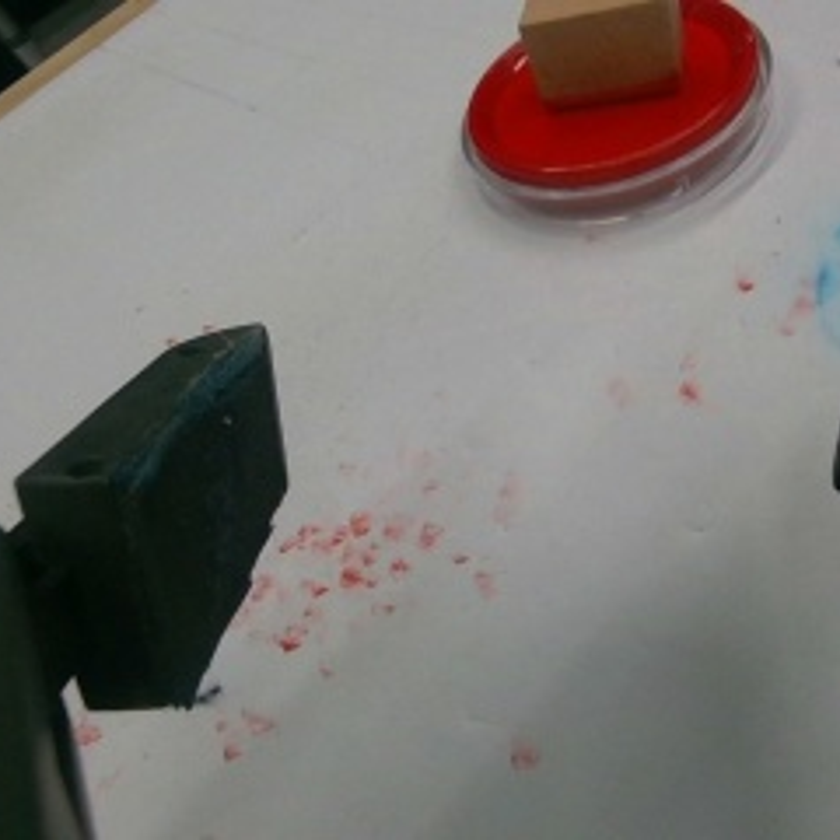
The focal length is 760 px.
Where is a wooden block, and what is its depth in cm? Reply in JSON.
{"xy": [600, 43], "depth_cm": 17.5}
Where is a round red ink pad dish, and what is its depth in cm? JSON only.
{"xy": [610, 162], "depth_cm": 17.4}
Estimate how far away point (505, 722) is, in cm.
12.6
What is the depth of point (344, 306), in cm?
19.9
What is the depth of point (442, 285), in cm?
19.1
